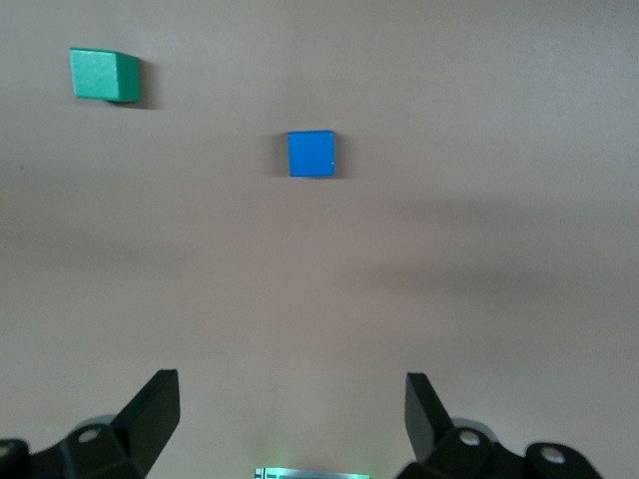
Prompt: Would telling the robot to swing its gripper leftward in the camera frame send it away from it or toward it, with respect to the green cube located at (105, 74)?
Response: toward it

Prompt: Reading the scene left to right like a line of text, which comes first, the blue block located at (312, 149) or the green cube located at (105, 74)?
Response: the green cube

